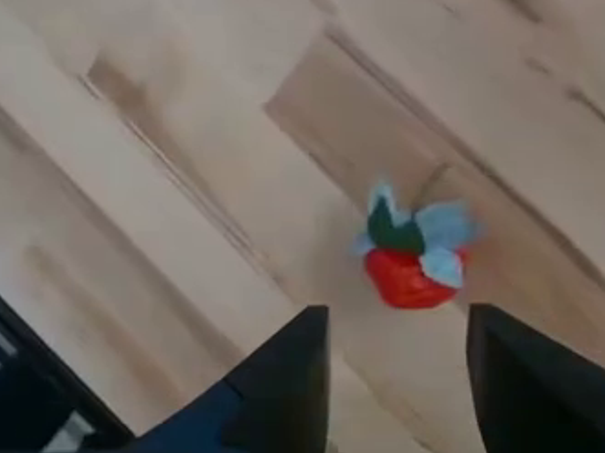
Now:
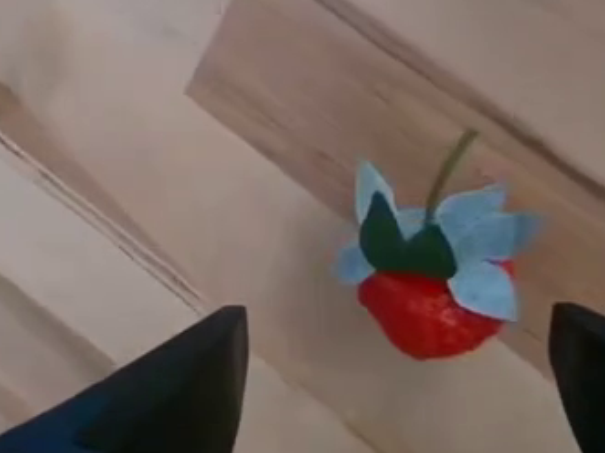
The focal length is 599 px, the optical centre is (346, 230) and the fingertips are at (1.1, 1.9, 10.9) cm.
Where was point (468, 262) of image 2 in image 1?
[433, 247]
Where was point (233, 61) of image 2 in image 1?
[298, 94]
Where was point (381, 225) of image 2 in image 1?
[381, 218]
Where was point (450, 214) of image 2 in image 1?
[427, 216]
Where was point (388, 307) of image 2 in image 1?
[379, 273]
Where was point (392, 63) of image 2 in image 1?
[400, 107]
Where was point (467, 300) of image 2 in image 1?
[430, 272]
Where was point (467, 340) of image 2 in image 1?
[429, 300]
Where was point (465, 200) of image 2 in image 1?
[438, 209]
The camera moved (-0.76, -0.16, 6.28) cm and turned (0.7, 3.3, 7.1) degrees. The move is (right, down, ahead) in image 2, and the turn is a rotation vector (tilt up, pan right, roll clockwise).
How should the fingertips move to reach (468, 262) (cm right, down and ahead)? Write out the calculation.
Same point in image 1: (433, 247)
Lens distortion: small
With the camera's turn undone = (433, 247) rotated by (-0.7, -3.3, -7.1) degrees = (400, 245)
Parallax in x = 400 - 468 = -68 px
Pixels from centre = 400 - 346 = 54 px
Depth = (focal length * move right - pixels from centre * move ahead) / parallax = (599 * (-0.76) - 54 * 6.28) / (-68) = (-455.24 - 339.12) / (-68) = -794.36 / (-68) = 11.7 cm
Right of the camera = (x - centre x) * depth / focal length = (468 - 346) * 11.7 / 599 = 2.4 cm
Down from the camera = (y - centre y) * depth / focal length = (262 - 230) * 11.7 / 599 = 0.6 cm
From the fingertips = (right, down, depth) - fingertips = (2.4, 0.6, 11.7) - (1.1, 1.9, 10.9) = (1.3, -1.3, 0.8) cm
Between the fingers? maybe
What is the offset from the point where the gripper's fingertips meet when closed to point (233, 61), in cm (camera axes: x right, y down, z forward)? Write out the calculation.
Same point in image 1: (298, 94)
Lens distortion: small
With the camera's turn undone = (298, 94) rotated by (-0.7, -3.3, -7.1) degrees = (247, 110)
Parallax in y = 110 - 61 = 49 px
Pixels from centre = 110 - 230 = -120 px
Depth = (focal length * move down - pixels from centre * move ahead) / parallax = (599 * (-0.16) - (-120) * 6.28) / 49 = (-95.84 - (-753.6)) / 49 = 657.76 / 49 = 13.4 cm
Right of the camera = (x - centre x) * depth / focal length = (233 - 346) * 13.4 / 599 = -2.5 cm
Down from the camera = (y - centre y) * depth / focal length = (61 - 230) * 13.4 / 599 = -3.8 cm
From the fingertips = (right, down, depth) - fingertips = (-2.5, -3.8, 13.4) - (1.1, 1.9, 10.9) = (-3.6, -5.7, 2.5) cm
Between the fingers? no
